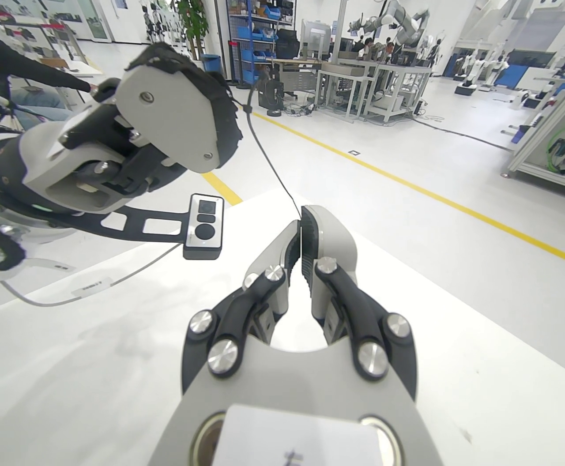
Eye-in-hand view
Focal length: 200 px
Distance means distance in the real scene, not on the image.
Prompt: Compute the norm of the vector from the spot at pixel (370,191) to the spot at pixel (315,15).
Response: 456.1 cm

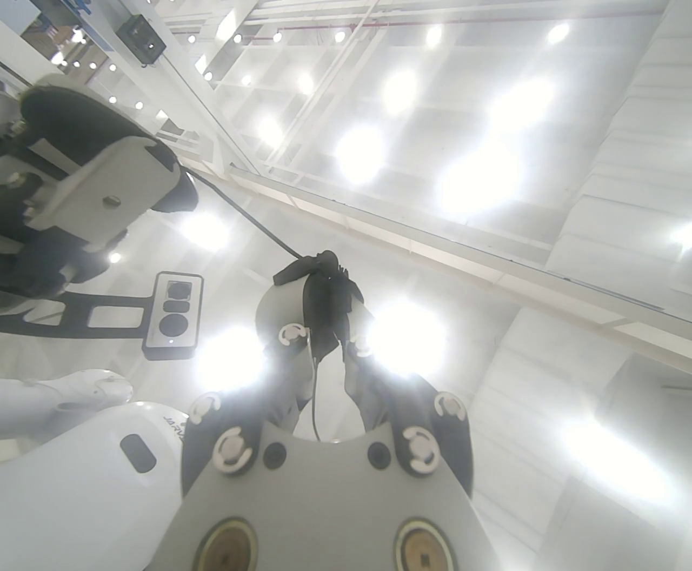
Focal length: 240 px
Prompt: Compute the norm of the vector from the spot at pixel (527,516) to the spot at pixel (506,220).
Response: 261.9 cm

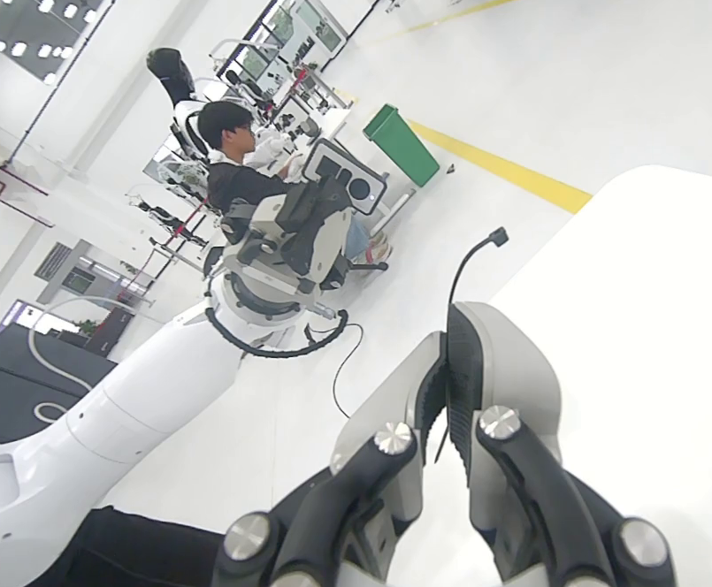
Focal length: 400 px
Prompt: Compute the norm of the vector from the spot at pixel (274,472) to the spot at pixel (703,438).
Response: 220.3 cm

